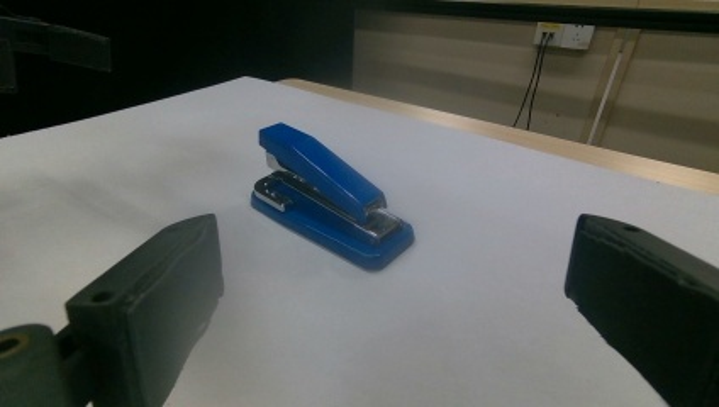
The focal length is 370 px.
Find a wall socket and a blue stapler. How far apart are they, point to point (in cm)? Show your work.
Wall socket: at (572, 34), depth ≈ 118.9 cm
Blue stapler: at (316, 195), depth ≈ 26.7 cm
Difference in the image plane ≈ 90.5 cm
Depth difference = 118.9 - 26.7 = 92.2 cm
Total distance = √(difference in the image plane² + depth difference²) = √(90.5² + 92.2²) = 129.2 cm
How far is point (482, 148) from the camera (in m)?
0.381
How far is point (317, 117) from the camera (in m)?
0.463
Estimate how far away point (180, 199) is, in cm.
30.9
